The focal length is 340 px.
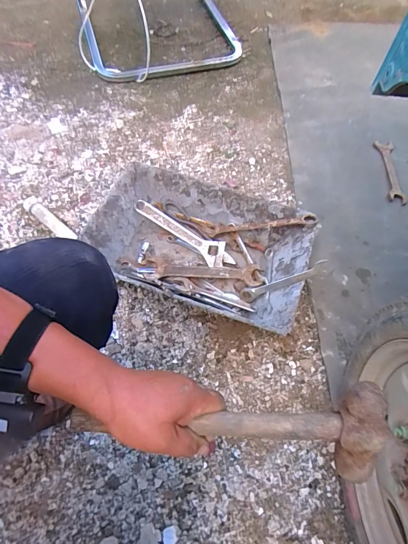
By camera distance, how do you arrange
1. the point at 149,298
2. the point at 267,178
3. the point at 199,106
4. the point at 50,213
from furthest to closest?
the point at 199,106, the point at 267,178, the point at 50,213, the point at 149,298

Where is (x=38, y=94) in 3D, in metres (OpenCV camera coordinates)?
(-0.560, -0.600, 1.135)

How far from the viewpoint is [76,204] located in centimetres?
90.1

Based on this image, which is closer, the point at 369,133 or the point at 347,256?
the point at 347,256

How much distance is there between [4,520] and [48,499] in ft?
0.241

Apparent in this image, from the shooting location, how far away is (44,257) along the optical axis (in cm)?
37.8

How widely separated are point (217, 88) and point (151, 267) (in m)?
0.726

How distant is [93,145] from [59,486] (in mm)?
874

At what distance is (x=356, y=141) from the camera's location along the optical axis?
1.008 m

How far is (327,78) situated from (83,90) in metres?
0.834

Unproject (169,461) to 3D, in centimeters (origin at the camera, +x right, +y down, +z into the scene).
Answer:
(-6.3, 35.0, 62.1)

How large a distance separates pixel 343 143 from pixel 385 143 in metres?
0.120

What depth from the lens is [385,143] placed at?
39.41 inches

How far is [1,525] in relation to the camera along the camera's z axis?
0.566 m

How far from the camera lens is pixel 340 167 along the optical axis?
3.170ft

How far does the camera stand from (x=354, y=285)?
788mm

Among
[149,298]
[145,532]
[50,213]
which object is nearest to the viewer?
[145,532]

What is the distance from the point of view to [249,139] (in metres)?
1.026

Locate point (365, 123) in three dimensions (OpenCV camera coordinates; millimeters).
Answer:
(498, -461, 1037)

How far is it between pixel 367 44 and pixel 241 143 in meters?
0.633

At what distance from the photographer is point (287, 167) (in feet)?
3.191

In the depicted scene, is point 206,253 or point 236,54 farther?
point 236,54
